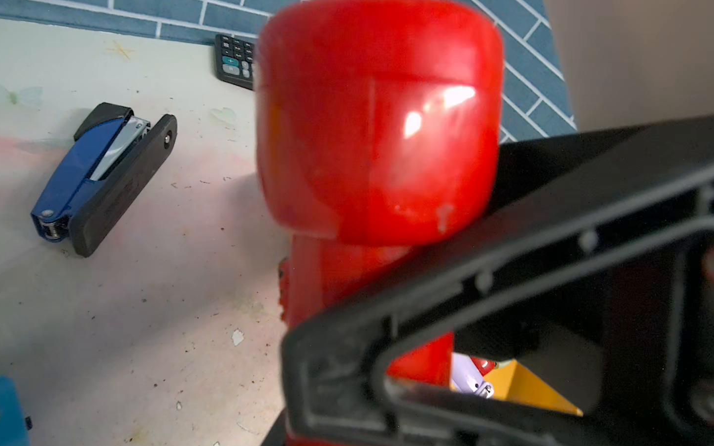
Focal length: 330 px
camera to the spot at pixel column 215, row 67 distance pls about 48.8 centimetres
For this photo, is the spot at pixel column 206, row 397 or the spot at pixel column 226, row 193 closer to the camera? the spot at pixel column 206, row 397
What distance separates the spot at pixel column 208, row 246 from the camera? about 30.6 centimetres
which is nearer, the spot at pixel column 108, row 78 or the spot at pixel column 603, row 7 the spot at pixel column 603, row 7
